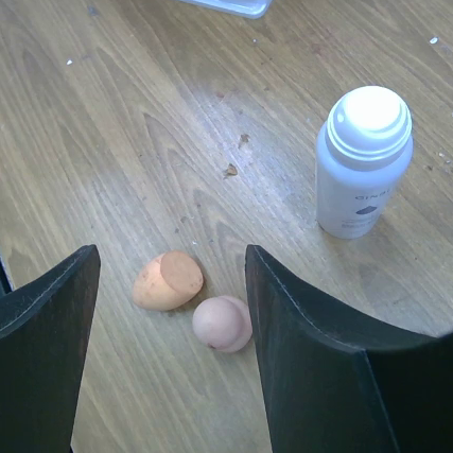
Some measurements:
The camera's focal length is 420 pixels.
(1) If the white bottle seen at column 365, row 140 should be pushed toward the peach egg-shaped sponge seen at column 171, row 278, do the fingers go on its left or right side in the camera image? Answer in JSON.
Solution: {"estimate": "right"}
(2) Picture a shutter sliding up over the image from the bottom. Which gets covered first: the white bottle seen at column 365, row 140 or the peach egg-shaped sponge? Answer in JSON.
Solution: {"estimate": "the peach egg-shaped sponge"}
(3) Suppose something hits the white bottle seen at column 365, row 140 on the side next to the peach egg-shaped sponge. Does the white bottle seen at column 365, row 140 move left or right in the image? Answer in JSON.
Solution: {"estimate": "right"}
(4) Suppose a person claims the white bottle seen at column 365, row 140 is farther from the lens than the peach egg-shaped sponge. Is that person wrong or right? Answer in JSON.
Solution: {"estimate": "wrong"}
(5) Scanning this photo from top to bottom, which of the peach egg-shaped sponge or the white bottle seen at column 365, row 140 do you reach last? Answer in JSON.
Solution: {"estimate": "the peach egg-shaped sponge"}
